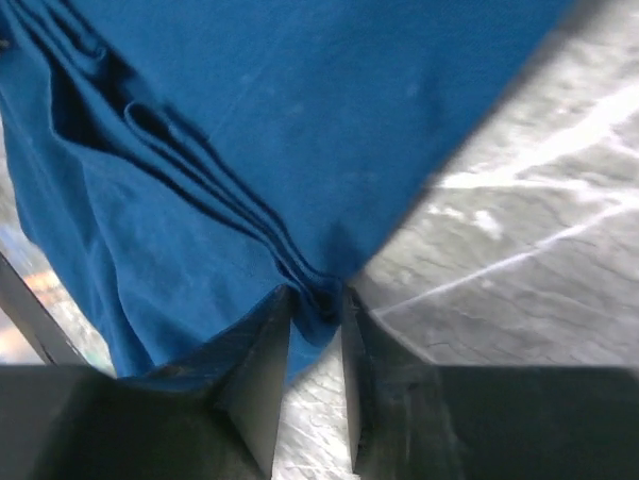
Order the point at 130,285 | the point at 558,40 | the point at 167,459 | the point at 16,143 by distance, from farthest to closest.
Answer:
the point at 16,143 → the point at 130,285 → the point at 558,40 → the point at 167,459

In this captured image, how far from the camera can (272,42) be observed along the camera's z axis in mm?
116

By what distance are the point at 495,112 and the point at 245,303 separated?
11.5 centimetres

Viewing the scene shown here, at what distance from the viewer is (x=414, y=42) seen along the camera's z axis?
95 mm

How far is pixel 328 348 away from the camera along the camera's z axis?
17.8cm

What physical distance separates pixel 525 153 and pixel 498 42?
0.090ft

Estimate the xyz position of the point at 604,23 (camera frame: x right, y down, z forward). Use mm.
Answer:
(58, -44, 83)

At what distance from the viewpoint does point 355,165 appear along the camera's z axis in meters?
0.119

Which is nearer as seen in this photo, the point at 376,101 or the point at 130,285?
the point at 376,101

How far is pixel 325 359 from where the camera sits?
181 mm

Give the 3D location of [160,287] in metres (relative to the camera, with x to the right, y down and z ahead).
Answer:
(-0.072, 0.022, 0.191)

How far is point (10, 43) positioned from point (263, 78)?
14.9 cm

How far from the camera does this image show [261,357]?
3.76 inches

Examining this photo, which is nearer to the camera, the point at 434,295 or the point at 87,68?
the point at 434,295

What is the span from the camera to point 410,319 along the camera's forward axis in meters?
0.143

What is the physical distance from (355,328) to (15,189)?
0.271m

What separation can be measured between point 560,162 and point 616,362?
5.6cm

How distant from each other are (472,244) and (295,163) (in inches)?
2.26

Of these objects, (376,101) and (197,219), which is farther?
(197,219)

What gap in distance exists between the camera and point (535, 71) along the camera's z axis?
0.093 metres

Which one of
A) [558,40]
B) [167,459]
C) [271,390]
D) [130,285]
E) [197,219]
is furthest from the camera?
[130,285]

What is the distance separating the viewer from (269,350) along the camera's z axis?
10.8cm

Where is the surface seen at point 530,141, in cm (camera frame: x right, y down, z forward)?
(5.1, -2.4, 9.9)
